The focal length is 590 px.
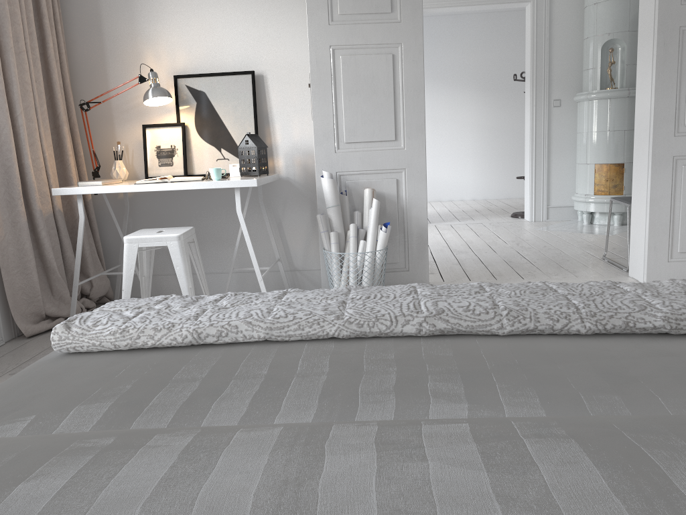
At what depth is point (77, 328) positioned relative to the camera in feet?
3.83

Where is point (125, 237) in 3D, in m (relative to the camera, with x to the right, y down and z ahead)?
(-1.09, -0.09, 2.97)

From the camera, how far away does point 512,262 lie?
449cm

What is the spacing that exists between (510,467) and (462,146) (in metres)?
9.06

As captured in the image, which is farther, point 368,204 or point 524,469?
point 368,204

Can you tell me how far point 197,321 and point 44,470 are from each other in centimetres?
53

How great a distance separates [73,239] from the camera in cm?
357

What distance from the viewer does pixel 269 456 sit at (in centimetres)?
60

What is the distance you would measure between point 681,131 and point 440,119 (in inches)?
234

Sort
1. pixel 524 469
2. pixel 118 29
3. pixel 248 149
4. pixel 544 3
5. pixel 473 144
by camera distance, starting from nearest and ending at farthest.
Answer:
pixel 524 469 < pixel 248 149 < pixel 118 29 < pixel 544 3 < pixel 473 144

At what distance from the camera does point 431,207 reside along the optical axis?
8597mm

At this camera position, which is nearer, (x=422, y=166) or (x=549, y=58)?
(x=422, y=166)

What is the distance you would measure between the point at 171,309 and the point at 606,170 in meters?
5.62

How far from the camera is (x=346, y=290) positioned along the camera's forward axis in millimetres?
1305

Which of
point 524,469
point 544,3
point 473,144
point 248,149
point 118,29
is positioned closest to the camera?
point 524,469

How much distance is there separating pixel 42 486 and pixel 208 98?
128 inches

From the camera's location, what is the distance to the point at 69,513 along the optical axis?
53 cm

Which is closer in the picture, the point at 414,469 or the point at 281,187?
the point at 414,469

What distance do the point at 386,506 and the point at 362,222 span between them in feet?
10.2

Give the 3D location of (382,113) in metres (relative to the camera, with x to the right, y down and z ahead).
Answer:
(0.23, -0.83, 3.49)

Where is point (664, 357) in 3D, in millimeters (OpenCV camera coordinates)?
(527, 167, 974)

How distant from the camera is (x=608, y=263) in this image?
4.30 metres

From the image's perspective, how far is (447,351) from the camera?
1024mm
